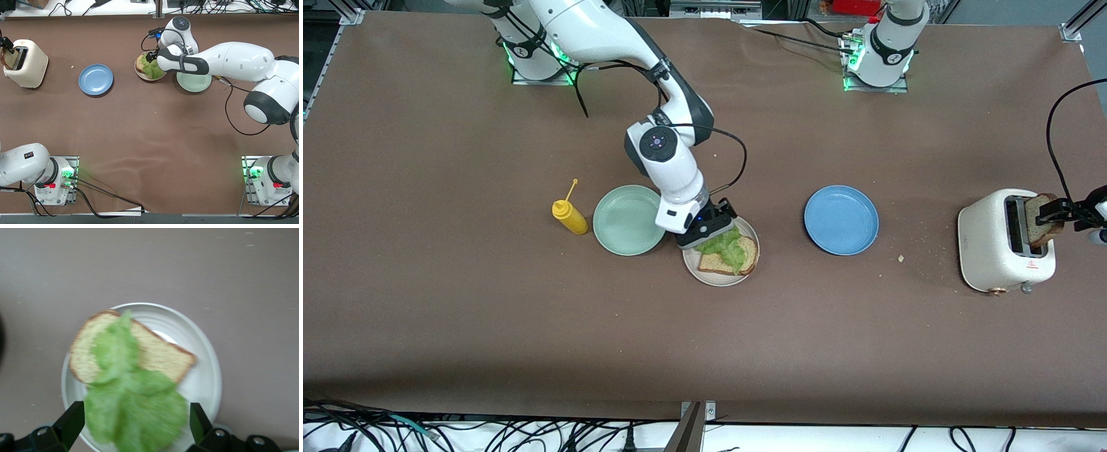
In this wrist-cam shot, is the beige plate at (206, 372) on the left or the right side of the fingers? right
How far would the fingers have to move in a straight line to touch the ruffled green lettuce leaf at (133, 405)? 3.6 cm
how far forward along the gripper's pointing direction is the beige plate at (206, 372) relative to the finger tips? 6.1 cm
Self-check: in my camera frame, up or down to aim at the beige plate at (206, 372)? up
